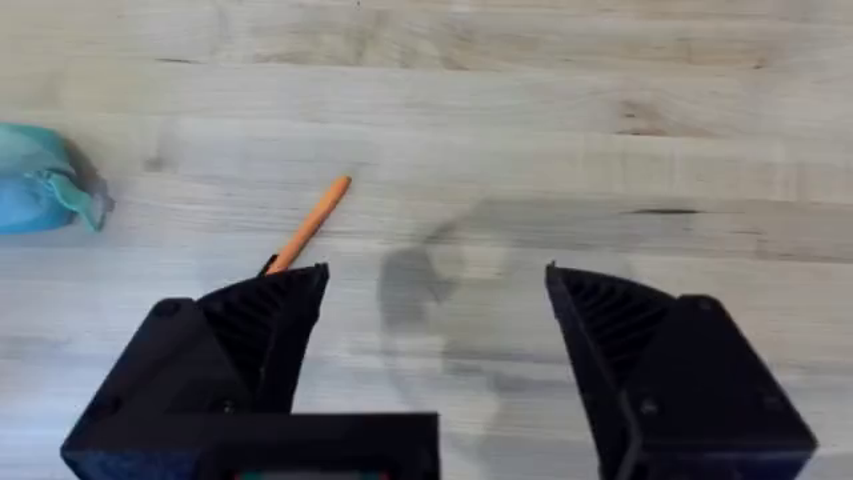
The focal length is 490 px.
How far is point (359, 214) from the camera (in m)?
0.384
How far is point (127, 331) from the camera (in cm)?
38.8
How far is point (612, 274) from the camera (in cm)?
37.5
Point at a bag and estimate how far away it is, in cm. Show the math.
Position in the image: (43, 199)
Endpoints: (51, 131), (51, 228)
Apparent size = 228 - 131 = 97 px
Real size ≈ 7.5 cm
Distance = focal length * real size / apparent size = 490 * 7.5 / 97 = 37.9 cm
